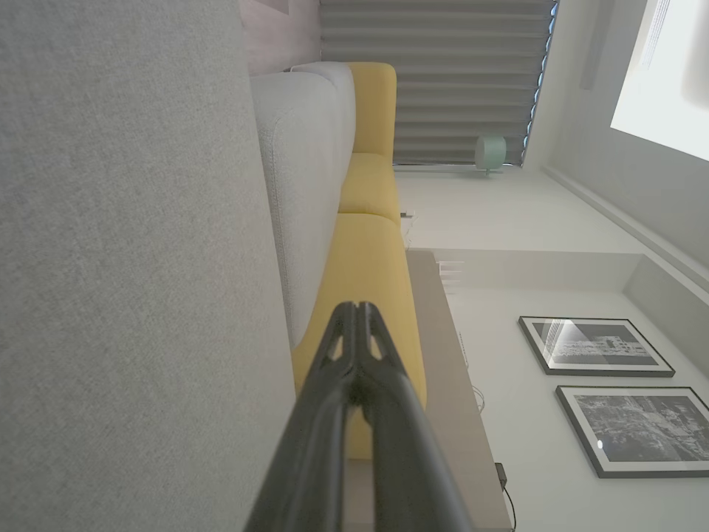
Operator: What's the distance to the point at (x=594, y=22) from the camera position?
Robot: roughly 285cm
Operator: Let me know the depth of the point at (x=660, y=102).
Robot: roughly 208cm
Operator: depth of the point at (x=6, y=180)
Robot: roughly 13cm
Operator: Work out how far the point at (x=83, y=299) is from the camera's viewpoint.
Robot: roughly 16cm
